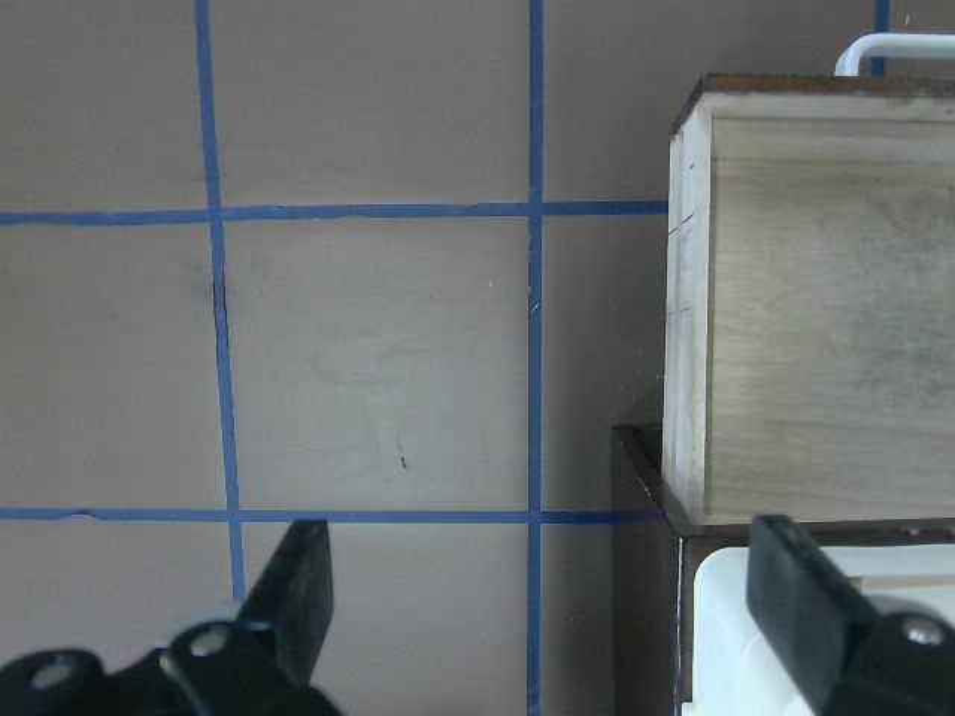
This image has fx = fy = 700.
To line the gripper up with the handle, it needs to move 19.0 centimetres to the right.
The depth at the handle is 36.4 centimetres.
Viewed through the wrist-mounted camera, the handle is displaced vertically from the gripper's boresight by 15.7 centimetres up.
